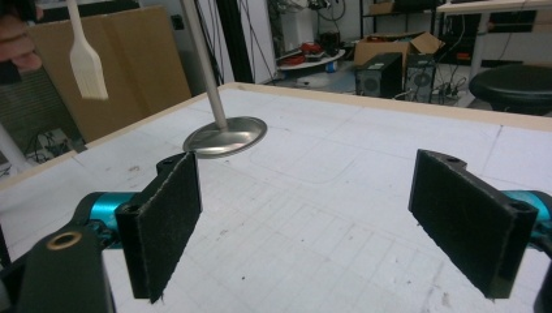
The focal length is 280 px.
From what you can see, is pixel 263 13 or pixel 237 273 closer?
pixel 237 273

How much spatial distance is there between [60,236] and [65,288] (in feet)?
0.056

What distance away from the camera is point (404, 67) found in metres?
1.810

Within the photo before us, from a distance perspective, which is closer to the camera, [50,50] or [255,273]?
[255,273]

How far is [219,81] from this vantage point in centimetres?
148.8

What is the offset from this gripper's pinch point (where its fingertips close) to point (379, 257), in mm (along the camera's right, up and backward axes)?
(78, -78, -124)

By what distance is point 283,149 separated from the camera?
0.420 m

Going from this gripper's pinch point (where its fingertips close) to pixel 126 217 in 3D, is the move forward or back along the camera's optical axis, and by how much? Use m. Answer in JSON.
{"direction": "back", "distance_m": 0.049}

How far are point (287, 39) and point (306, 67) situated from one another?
0.514 metres

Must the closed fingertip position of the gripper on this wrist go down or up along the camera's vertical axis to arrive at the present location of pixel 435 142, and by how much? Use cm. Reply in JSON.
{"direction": "up", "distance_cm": 2.4}

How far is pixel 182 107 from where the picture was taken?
67.0 centimetres

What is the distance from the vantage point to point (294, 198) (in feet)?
1.045

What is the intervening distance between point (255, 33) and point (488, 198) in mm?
2685

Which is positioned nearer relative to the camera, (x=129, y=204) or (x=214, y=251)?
(x=129, y=204)

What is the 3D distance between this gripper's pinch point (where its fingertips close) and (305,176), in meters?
0.243

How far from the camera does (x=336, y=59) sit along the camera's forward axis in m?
3.029

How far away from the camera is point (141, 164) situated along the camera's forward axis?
458mm

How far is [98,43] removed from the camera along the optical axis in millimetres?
1522

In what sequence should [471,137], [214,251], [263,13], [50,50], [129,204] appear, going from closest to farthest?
[129,204] → [214,251] → [471,137] → [50,50] → [263,13]

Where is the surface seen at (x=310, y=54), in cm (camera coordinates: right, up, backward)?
(37.3, 109.4, -303.5)

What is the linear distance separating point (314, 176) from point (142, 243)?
29.6 centimetres

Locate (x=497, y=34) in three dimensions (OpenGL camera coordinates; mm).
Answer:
(1217, 666, -1539)

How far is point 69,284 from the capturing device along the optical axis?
4.6 cm

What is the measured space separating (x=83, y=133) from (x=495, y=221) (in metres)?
1.865

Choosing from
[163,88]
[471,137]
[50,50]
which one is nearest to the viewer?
[471,137]

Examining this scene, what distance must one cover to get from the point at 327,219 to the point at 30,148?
2.524 metres

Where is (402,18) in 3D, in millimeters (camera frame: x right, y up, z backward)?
(1299, 1400, -2873)
